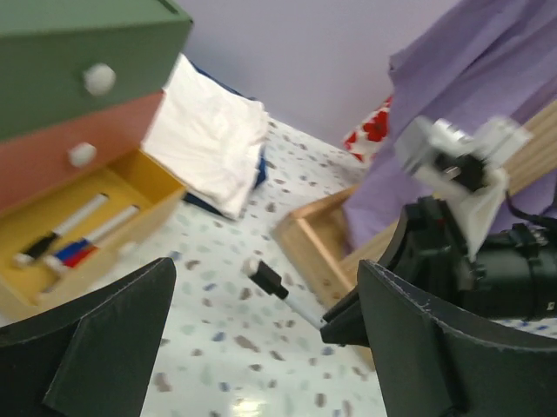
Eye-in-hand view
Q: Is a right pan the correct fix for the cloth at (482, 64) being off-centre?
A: yes
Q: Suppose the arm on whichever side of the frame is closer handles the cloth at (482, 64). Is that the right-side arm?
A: yes
